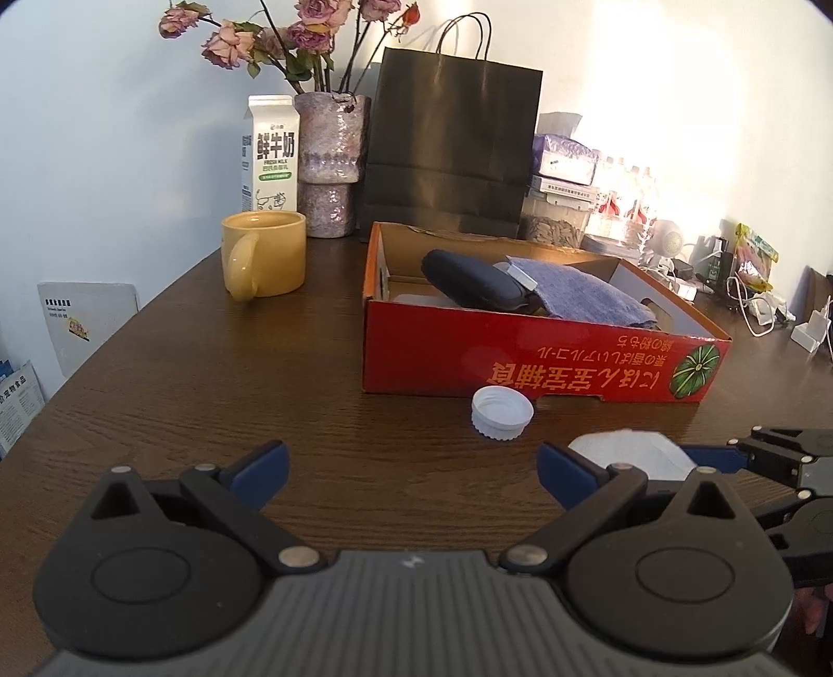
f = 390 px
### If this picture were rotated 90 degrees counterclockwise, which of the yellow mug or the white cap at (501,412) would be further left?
the yellow mug

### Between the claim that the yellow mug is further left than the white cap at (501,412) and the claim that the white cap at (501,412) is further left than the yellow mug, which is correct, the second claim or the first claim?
the first claim

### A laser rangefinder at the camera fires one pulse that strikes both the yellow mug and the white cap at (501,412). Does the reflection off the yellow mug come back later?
yes

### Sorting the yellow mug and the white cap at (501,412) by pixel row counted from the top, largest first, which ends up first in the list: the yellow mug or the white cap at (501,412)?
the white cap

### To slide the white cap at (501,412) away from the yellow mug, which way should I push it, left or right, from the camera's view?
right

